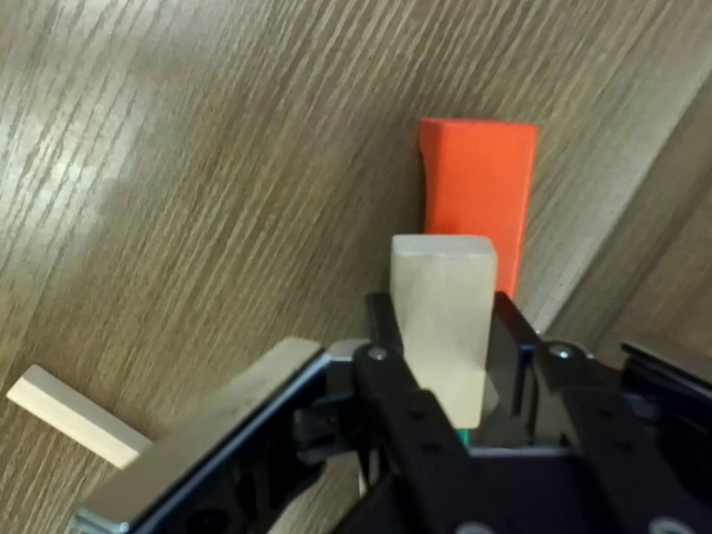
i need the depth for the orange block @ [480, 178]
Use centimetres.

Looks like 16.3 centimetres.

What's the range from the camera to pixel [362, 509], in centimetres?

Maybe 8.4 centimetres.

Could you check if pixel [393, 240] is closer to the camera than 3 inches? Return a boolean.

False

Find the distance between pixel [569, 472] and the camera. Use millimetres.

Estimated at 92 millimetres.

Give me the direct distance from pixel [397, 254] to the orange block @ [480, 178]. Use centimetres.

roughly 3.5 centimetres

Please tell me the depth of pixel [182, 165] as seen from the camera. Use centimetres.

About 18.4 centimetres.

